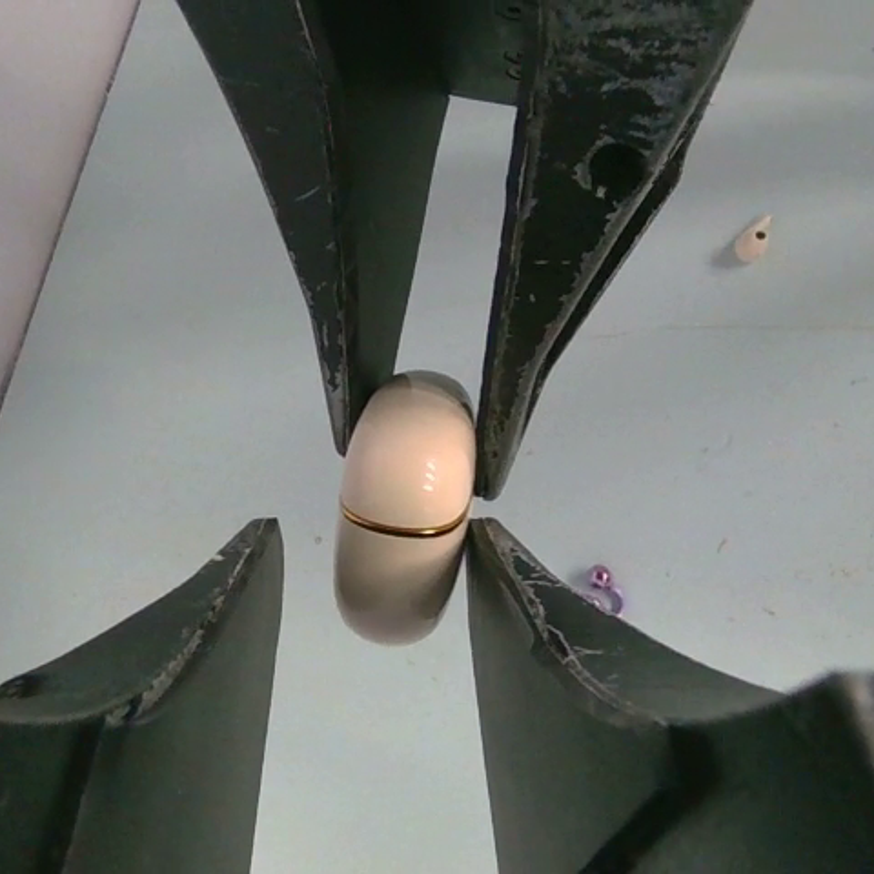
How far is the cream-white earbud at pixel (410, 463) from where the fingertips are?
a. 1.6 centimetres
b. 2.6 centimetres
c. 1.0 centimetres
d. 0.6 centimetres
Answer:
b
